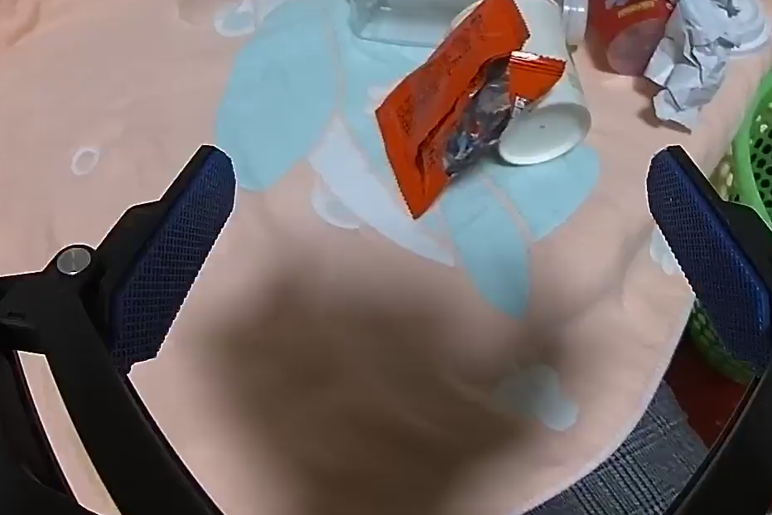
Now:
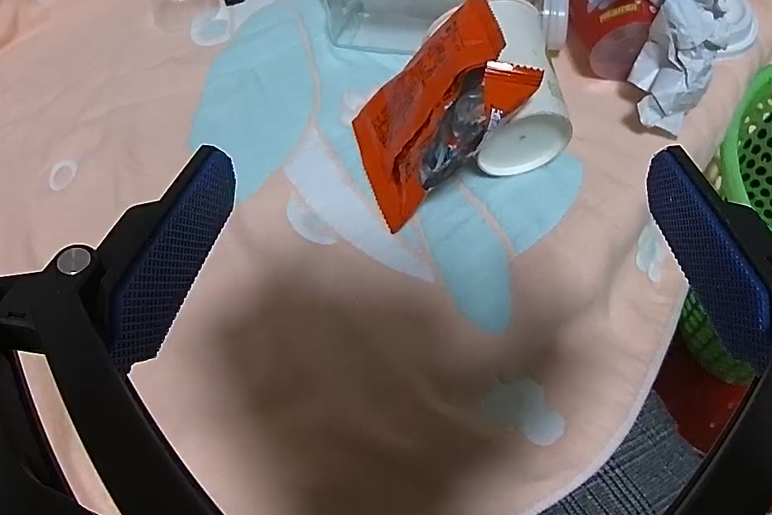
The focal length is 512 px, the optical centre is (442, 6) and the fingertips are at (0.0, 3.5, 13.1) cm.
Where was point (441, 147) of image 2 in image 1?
[463, 136]
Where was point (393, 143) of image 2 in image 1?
[417, 132]
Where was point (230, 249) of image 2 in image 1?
[254, 235]
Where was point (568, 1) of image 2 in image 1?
out of view
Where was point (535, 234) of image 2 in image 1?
[553, 222]
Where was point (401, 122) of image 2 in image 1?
[425, 111]
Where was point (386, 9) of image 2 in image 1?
[410, 3]
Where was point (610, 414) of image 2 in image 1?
[622, 402]
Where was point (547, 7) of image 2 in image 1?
[566, 3]
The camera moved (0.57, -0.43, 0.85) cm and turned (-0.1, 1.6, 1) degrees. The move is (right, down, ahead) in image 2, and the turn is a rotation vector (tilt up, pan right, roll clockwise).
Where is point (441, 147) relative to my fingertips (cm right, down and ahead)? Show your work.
Match in image 1: (463, 136)
Lens distortion: too large to triangulate
Depth ~ 22.9 cm
Right of the camera ~ 0.0 cm
Down from the camera ~ 6.5 cm
From the fingertips = (right, down, depth) - fingertips = (0.0, 6.5, 22.9) - (0.0, 3.5, 13.1) = (0.0, 3.0, 9.8) cm
Between the fingers? no
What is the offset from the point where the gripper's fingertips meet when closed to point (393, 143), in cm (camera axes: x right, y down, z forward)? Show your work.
Match in image 1: (417, 132)
Lens distortion: small
Without the rotation = (417, 132) rotated by (0.1, -1.6, -1) degrees = (405, 132)
Shift in x = 405 - 393 = 12 px
Pixels from centre = 405 - 442 = -37 px
Depth = (focal length * move right - pixels from centre * move ahead) / shift = (512 * 0.57 - (-37) * 0.85) / 12 = (291.84 - (-31.45)) / 12 = 323.29 / 12 = 26.9 cm
Right of the camera ~ -2.6 cm
Down from the camera ~ 7.4 cm
From the fingertips = (right, down, depth) - fingertips = (-2.6, 7.4, 26.9) - (0.0, 3.5, 13.1) = (-2.6, 3.9, 13.8) cm
Between the fingers? no
